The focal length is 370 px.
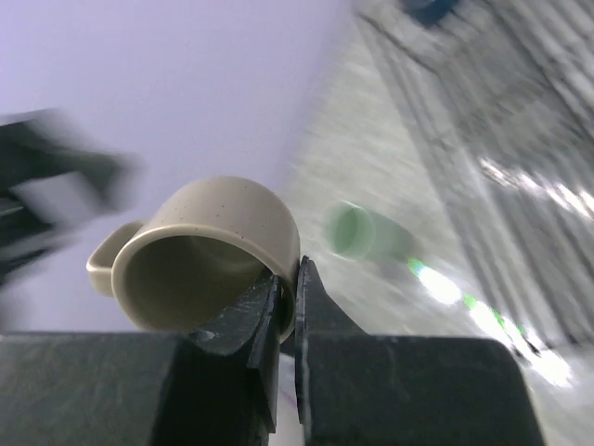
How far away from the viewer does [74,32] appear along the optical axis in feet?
1.712

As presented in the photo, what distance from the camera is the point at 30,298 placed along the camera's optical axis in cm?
67.1

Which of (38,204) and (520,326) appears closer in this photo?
(38,204)

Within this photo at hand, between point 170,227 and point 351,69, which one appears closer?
point 170,227

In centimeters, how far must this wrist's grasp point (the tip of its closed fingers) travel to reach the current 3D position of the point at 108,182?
18.9

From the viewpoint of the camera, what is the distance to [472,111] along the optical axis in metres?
0.513

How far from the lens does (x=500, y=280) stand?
0.449 metres

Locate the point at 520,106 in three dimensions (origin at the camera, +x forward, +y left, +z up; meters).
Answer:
(0.464, -0.278, 0.148)

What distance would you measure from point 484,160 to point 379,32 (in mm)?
343

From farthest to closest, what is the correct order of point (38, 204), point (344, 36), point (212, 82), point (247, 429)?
1. point (344, 36)
2. point (212, 82)
3. point (38, 204)
4. point (247, 429)

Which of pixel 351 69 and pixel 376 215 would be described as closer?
pixel 376 215

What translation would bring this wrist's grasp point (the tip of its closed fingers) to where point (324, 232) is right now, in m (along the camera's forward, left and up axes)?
(0.552, -0.045, -0.003)

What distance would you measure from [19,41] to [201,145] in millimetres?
297

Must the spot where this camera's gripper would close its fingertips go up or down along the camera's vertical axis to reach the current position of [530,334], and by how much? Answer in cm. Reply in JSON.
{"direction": "down", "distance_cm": 11.2}

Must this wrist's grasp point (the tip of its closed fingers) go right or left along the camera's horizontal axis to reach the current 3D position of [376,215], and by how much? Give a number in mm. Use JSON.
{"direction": "right", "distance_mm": 106}

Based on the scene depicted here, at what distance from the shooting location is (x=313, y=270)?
0.424ft

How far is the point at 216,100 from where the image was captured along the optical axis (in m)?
0.673

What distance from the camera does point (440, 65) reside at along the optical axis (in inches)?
22.20

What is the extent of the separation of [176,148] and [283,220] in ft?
1.946

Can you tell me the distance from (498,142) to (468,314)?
0.229 m

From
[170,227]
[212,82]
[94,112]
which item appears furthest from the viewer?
[212,82]

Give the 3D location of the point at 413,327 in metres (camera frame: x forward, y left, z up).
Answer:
(0.527, -0.159, -0.154)

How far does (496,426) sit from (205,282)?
0.147 m

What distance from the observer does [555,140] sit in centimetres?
42.8

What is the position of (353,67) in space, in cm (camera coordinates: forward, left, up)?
(71.4, -9.7, 30.2)

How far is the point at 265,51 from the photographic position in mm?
683

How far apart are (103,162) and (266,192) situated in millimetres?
174
